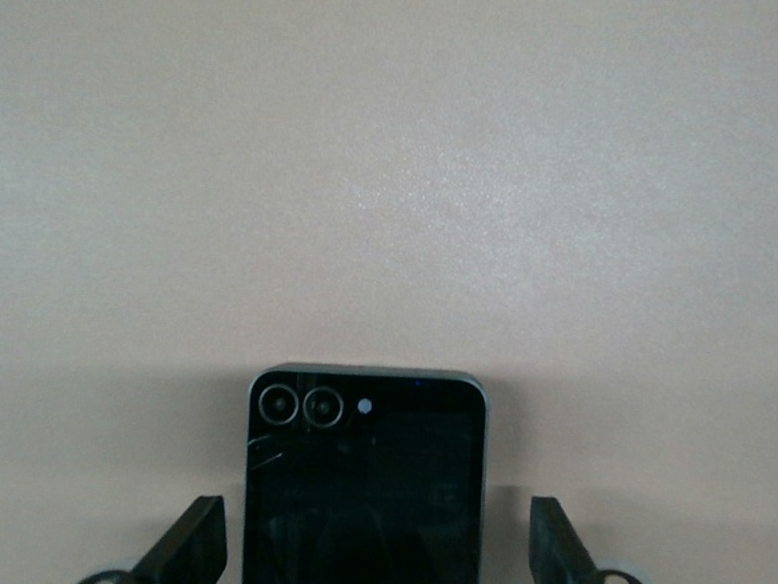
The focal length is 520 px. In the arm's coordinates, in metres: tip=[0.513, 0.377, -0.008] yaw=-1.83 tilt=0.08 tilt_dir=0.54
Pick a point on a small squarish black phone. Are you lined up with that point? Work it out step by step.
Small squarish black phone: pixel (365, 500)
Going straight down, the gripper lands at: (378, 509)
Gap right in the picture ≈ -0.001 m
Gap up in the picture ≈ 0.010 m
Picture right, in the arm's axes = (cos(yaw), sin(yaw)) = (cos(-1.83), sin(-1.83)) = (-0.256, -0.967)
Picture up, in the arm's axes = (-sin(yaw), cos(yaw)) = (0.967, -0.256)
Move = gap right × picture right + gap up × picture up = -0.001 × (-0.256, -0.967) + 0.010 × (0.967, -0.256) = (0.010, -0.002) m
Goal = tip + move = (0.513, 0.377) + (0.010, -0.002) = (0.523, 0.375) m
Length of the move = √(0.010² + (-0.002)²) = 0.010 m
Lined up (within 0.02 m)? 0.010 < 0.02, so yes
